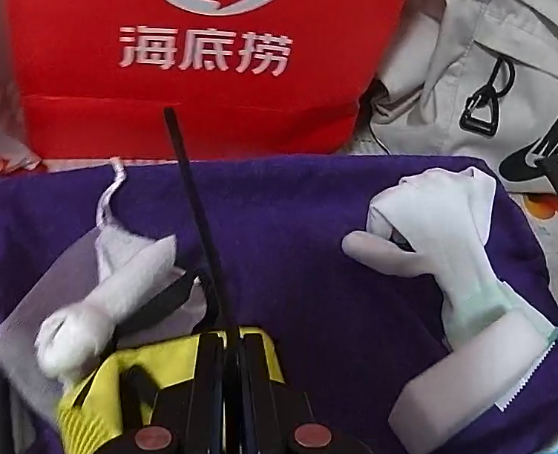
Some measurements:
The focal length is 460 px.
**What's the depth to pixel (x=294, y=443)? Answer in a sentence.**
Along the camera's viewing axis, pixel (x=294, y=443) is 72 mm out.

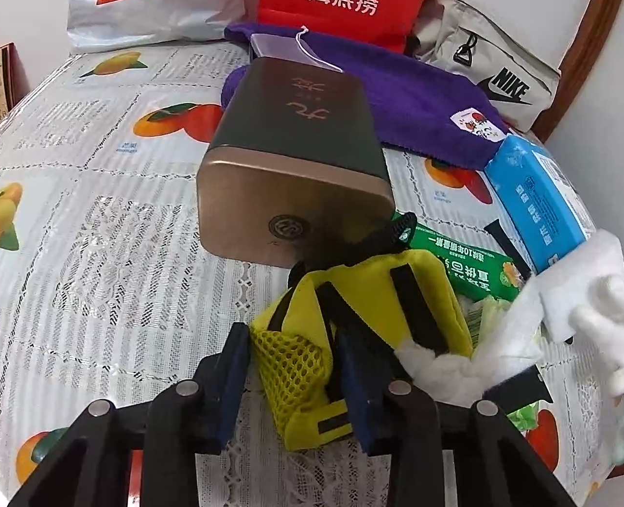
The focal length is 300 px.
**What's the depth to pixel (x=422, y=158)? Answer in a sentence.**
Along the camera's viewing axis, pixel (x=422, y=158) is 249 mm out.

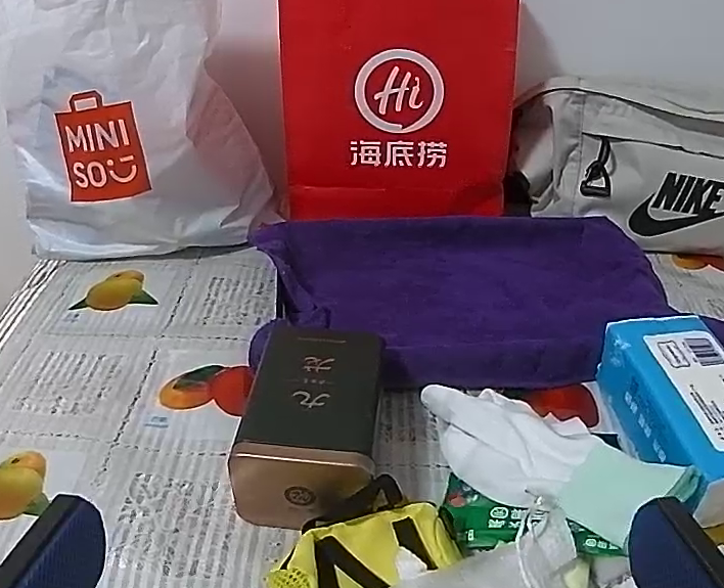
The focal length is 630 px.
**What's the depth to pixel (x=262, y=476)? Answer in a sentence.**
Along the camera's viewing axis, pixel (x=262, y=476) is 332 mm out.

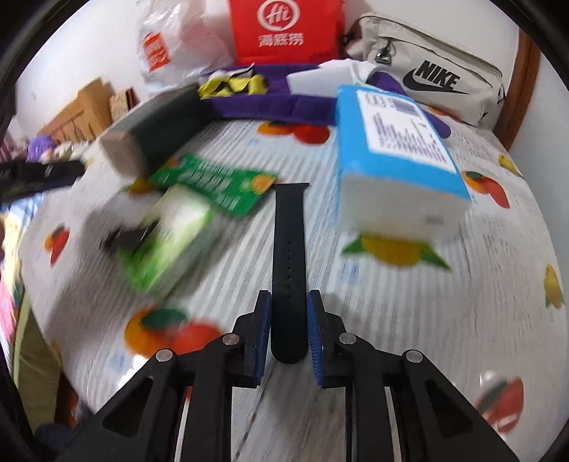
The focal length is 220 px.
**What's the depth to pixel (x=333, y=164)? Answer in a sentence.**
Along the camera's viewing axis, pixel (x=333, y=164) is 195 mm out.

